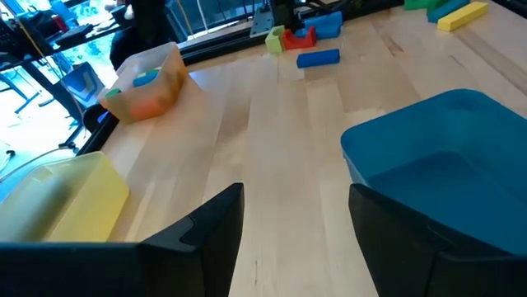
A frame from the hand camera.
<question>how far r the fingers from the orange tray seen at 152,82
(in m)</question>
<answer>The orange tray seen at 152,82 is located 0.440 m from the end effector's fingertips.</answer>
